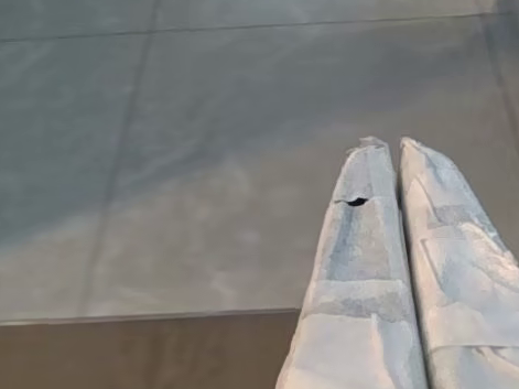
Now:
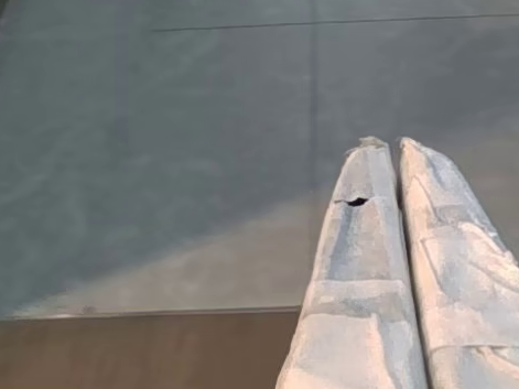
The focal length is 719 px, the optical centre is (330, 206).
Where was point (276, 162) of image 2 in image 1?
[78, 173]
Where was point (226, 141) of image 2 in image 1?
[35, 153]
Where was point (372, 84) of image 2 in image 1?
[192, 93]
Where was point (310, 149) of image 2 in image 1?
[115, 160]
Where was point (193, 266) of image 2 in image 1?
out of view
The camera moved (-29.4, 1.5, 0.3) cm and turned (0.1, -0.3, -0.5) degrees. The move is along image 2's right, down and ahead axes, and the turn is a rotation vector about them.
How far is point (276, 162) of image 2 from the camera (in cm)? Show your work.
In image 1: (78, 173)
Lens distortion: small
With the camera's turn undone = (78, 173) rotated by (-0.1, 0.3, 0.5) degrees = (83, 172)
Parallax in x = 83 − 276 = -193 px
Pixels from centre = 83 − 330 = -247 px
Depth = (focal length × move right − pixels from centre × move ahead) / parallax = (719 × (-29.4) − (-247) × 0.3) / (-193) = (-21138.6 − (-74.1)) / (-193) = -21064.5 / (-193) = 109.1 cm
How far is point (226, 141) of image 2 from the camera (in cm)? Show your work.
In image 1: (35, 153)
Lens distortion: small
With the camera's turn undone = (35, 153) rotated by (-0.1, 0.3, 0.5) degrees = (40, 152)
Parallax in x = 40 − 226 = -186 px
Pixels from centre = 40 − 330 = -290 px
Depth = (focal length × move right − pixels from centre × move ahead) / parallax = (719 × (-29.4) − (-290) × 0.3) / (-186) = (-21138.6 − (-87)) / (-186) = -21051.6 / (-186) = 113.2 cm
